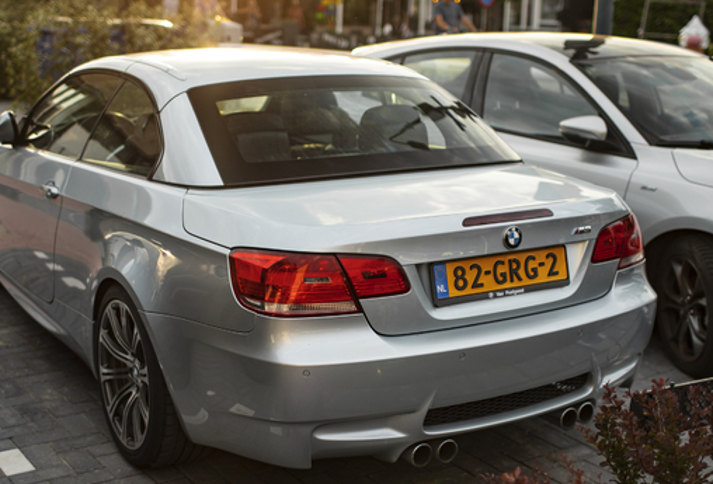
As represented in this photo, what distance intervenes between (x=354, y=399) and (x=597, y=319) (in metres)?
1.01

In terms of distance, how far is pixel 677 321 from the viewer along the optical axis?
16.3ft

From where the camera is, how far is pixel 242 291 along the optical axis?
295 centimetres

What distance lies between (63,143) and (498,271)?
2.42m

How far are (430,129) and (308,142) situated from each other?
574 millimetres

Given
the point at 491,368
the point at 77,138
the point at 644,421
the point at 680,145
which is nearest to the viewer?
the point at 644,421

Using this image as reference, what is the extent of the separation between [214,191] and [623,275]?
5.26 feet

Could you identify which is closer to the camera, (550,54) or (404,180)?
(404,180)

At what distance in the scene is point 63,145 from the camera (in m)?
4.50

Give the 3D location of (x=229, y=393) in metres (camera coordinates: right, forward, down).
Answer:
(-0.42, 3.06, 0.51)

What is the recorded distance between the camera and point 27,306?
15.6 ft

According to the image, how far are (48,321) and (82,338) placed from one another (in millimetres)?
509

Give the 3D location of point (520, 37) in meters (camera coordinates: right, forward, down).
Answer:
(1.10, 6.24, -1.38)

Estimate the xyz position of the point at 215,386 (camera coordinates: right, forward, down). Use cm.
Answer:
(-48, 310, 49)

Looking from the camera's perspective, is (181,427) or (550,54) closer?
(181,427)

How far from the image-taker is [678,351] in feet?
16.1

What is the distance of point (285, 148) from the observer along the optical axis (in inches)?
144

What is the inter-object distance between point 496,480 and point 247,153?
6.04ft

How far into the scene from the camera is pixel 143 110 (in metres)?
3.90

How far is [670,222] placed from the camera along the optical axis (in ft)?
16.0

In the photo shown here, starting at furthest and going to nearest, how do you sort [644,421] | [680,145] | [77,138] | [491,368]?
[680,145] → [77,138] → [491,368] → [644,421]

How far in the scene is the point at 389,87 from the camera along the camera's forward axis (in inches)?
163
